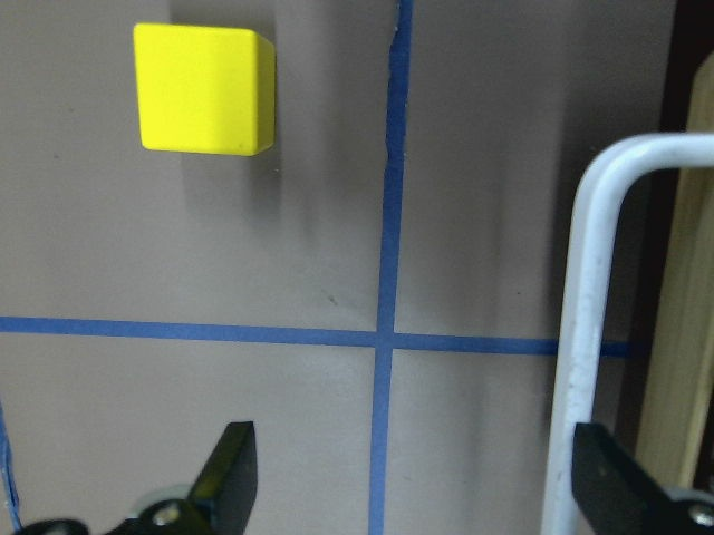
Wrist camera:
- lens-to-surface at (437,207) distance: 28 cm.
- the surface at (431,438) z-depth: 33 cm.
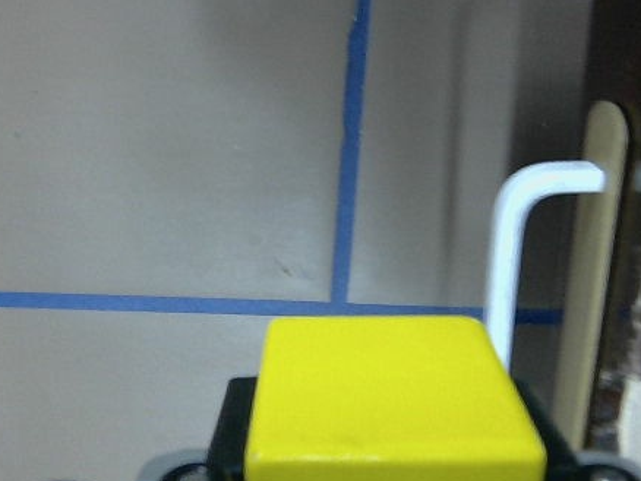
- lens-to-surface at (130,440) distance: 44 cm.
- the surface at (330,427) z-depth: 12 cm.
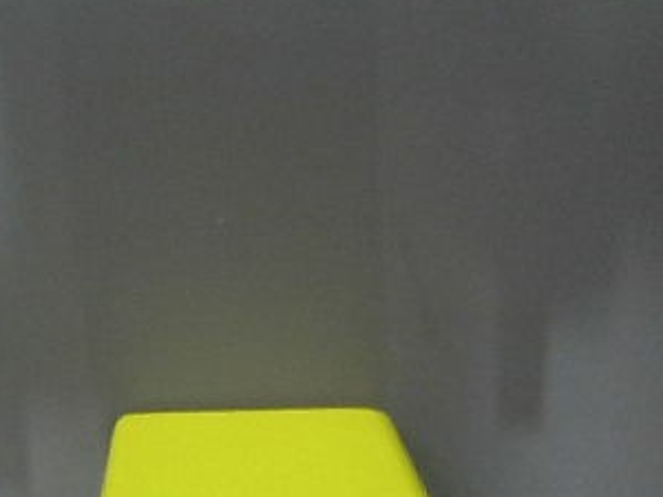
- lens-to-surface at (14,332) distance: 18 cm.
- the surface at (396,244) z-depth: 19 cm.
